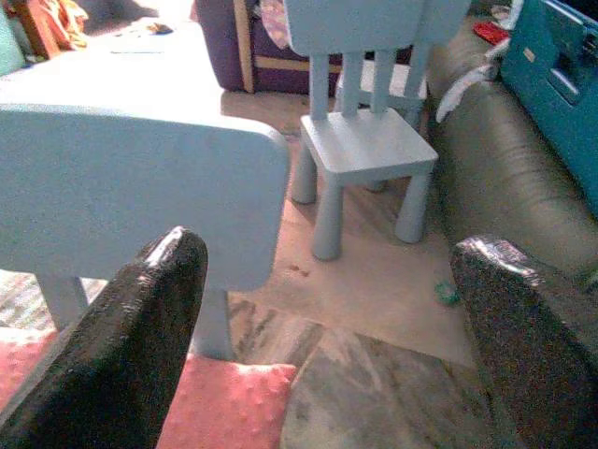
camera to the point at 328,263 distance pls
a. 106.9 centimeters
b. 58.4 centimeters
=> a
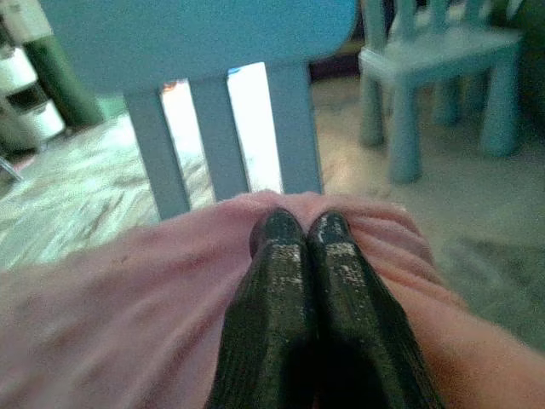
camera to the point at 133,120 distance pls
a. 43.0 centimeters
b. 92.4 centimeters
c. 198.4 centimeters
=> a
